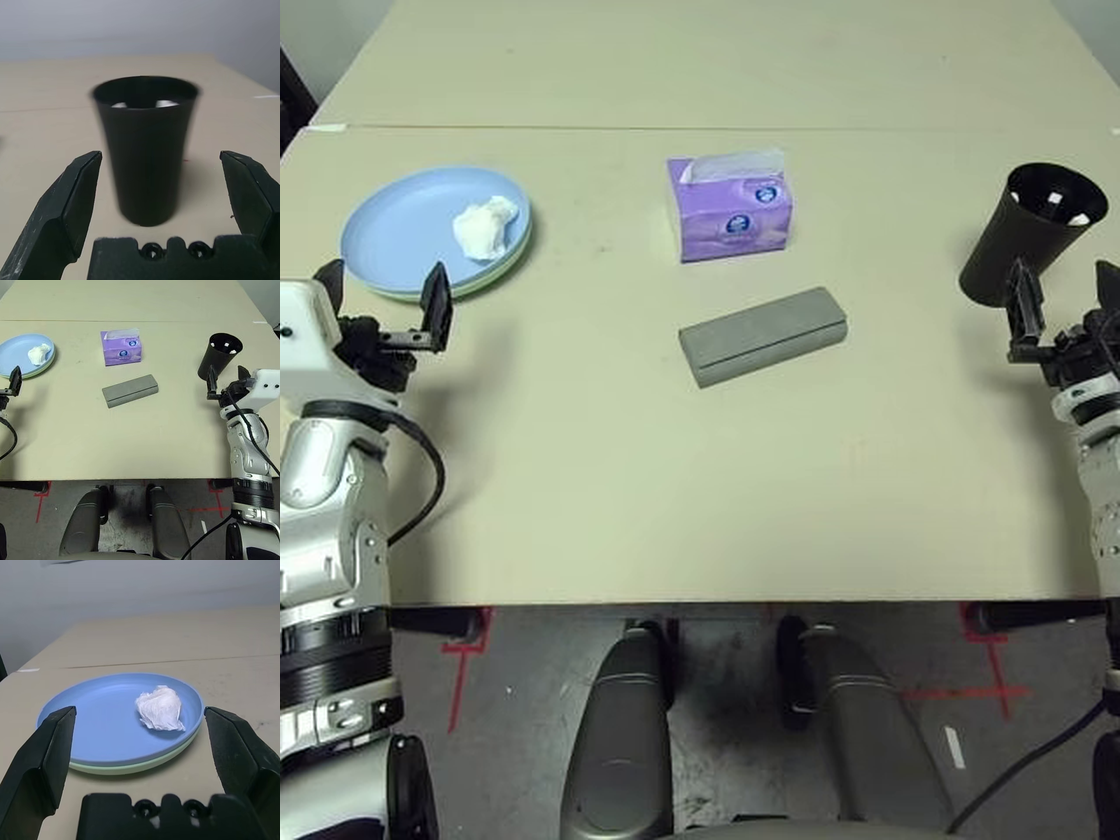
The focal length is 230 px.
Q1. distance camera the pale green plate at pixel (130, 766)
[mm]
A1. 203 mm

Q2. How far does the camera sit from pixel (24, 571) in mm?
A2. 1266 mm

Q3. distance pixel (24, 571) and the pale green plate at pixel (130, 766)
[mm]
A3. 1480 mm

